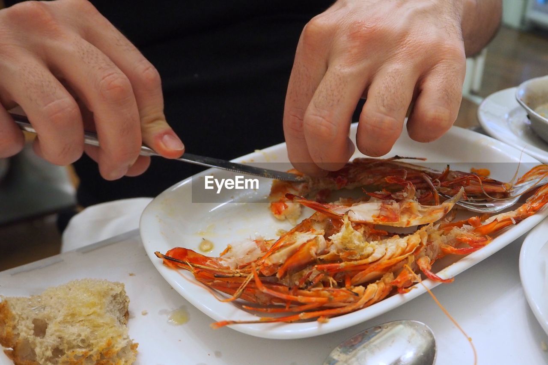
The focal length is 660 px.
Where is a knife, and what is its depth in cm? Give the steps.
Pixel: (185, 156)
Edges: (12, 117), (303, 181)
Size in the image = sqrt((303 - 12)^2 + (181 - 117)^2) = 298 px
Real size: about 20.4 cm
Depth = focal length * real size / size in the image = 660 * 20.4 / 298 = 45.2 cm
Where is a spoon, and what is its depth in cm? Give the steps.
Pixel: (388, 345)
Edges: (324, 360), (435, 340)
Size in the image = sqrt((435 - 324)^2 + (360 - 340)^2) = 113 px
Real size: about 5.7 cm
Depth = focal length * real size / size in the image = 660 * 5.7 / 113 = 33.3 cm
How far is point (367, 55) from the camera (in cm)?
39.9
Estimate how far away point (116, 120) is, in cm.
42.1
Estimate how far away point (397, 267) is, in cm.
36.5
